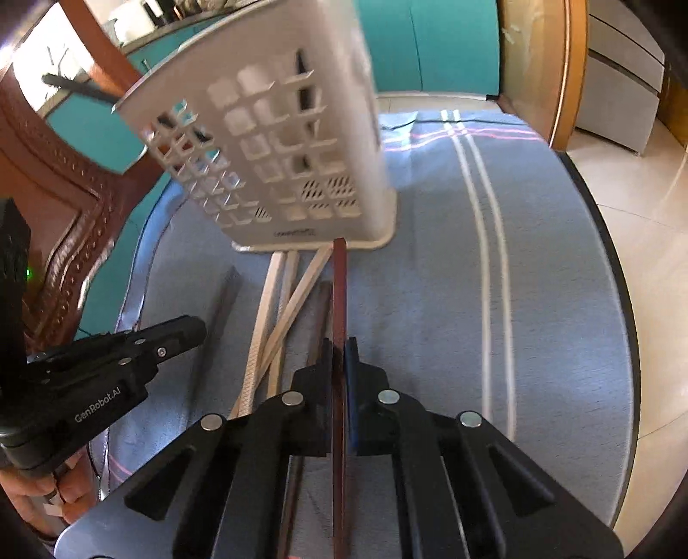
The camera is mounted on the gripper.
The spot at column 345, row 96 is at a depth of 0.09 m.
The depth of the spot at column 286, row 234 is 0.18 m.
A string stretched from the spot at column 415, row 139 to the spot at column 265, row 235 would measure 0.16 m.
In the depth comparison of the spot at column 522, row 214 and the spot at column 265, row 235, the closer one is the spot at column 522, row 214.
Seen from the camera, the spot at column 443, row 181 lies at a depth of 0.18 m.
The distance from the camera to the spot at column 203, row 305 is 0.19 m.
